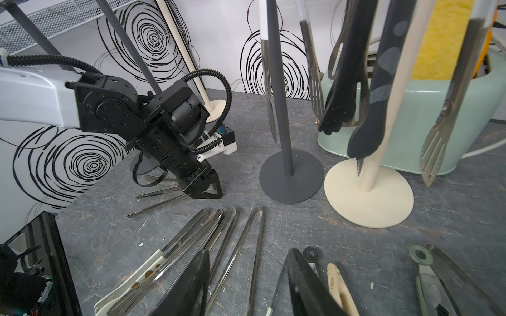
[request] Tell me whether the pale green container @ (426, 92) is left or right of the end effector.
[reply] Right.
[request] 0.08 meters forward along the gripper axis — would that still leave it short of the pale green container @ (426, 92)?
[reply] Yes.
